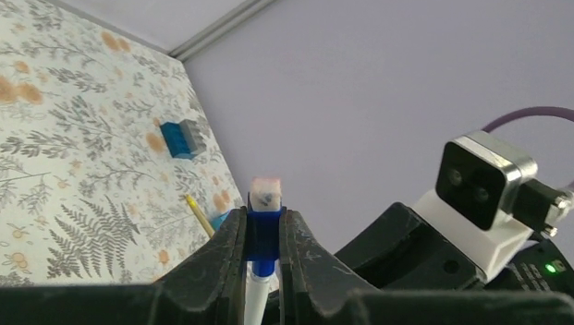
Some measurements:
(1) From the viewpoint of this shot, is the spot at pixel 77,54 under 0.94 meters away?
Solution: Yes
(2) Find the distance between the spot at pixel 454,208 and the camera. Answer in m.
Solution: 0.232 meters
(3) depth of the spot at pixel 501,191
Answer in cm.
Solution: 20.1 centimeters
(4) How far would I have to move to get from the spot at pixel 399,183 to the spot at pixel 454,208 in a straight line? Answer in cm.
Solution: 59.9 centimeters
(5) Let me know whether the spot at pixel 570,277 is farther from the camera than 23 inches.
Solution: No
